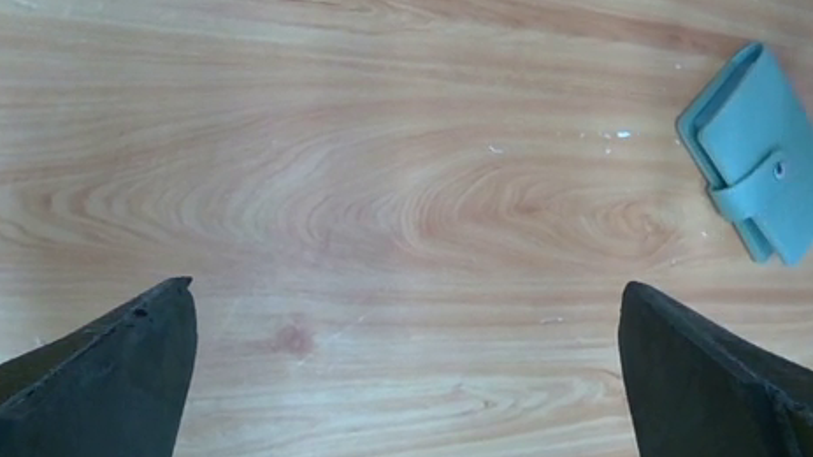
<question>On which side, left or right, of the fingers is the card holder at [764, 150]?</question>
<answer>right</answer>
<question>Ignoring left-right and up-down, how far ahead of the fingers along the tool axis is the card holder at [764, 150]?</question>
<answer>20.3 centimeters</answer>
